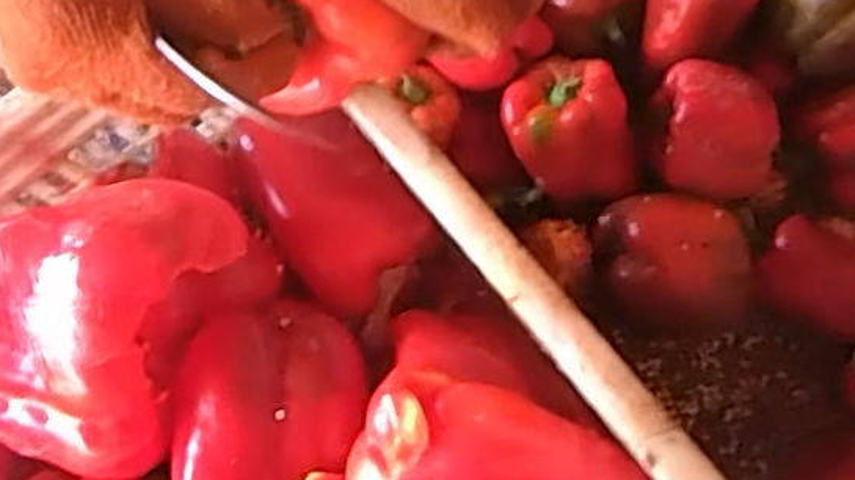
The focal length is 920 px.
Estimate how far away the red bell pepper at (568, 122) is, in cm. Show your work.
Edge pixels: (568, 58), (568, 205)
Physical size: about 10.7 cm
Size in pixels = 205 - 58 = 147 px
Distance = focal length * physical size / size in pixels = 920 * 10.7 / 147 = 67.0 cm
